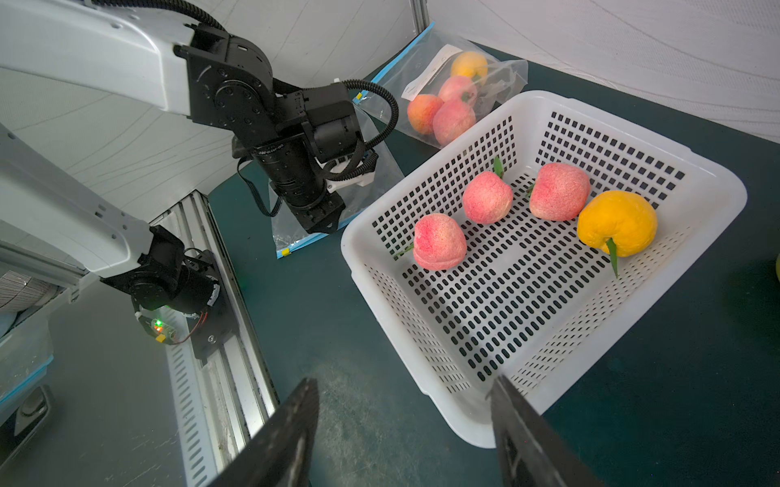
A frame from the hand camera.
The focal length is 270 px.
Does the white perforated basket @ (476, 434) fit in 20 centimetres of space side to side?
No

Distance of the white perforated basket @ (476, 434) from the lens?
Depth: 21.6 centimetres.

